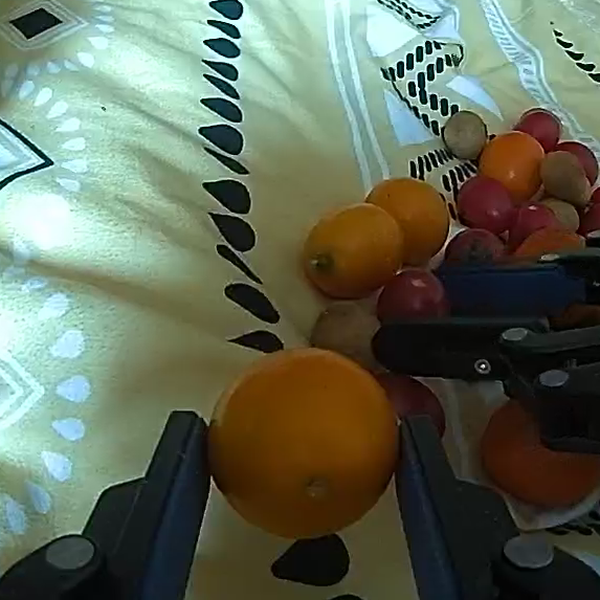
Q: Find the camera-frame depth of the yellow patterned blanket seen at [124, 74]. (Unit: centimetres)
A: 24.9 cm
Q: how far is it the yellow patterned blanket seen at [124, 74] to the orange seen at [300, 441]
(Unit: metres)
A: 0.196 m
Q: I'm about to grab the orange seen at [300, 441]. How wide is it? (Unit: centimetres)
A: 3.3 cm
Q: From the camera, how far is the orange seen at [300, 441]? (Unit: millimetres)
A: 104 mm
